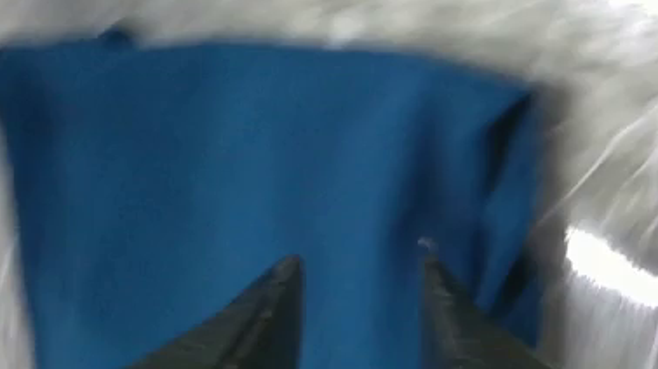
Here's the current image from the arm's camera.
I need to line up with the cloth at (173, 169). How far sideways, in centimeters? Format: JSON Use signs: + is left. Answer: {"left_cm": 7.1}
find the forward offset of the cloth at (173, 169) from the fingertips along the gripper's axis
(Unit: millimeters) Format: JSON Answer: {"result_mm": 82}
